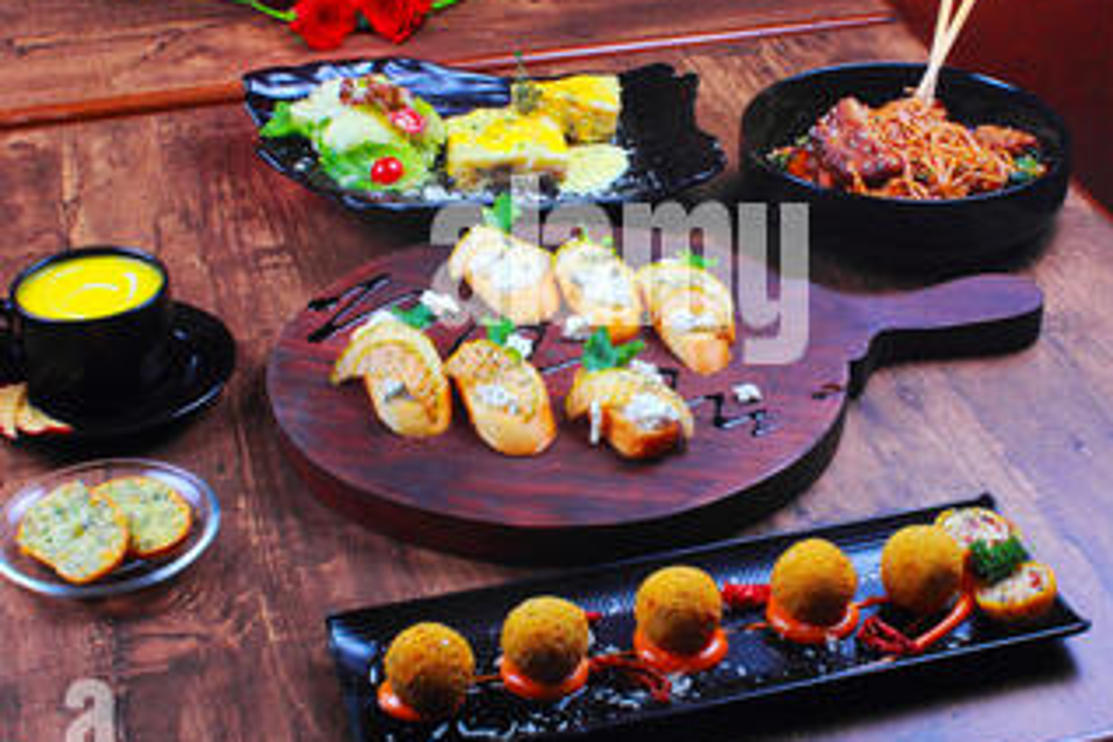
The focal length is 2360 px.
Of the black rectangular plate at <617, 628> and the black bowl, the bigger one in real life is the black rectangular plate.
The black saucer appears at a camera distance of 1.27 meters.
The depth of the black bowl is 1.38 meters.
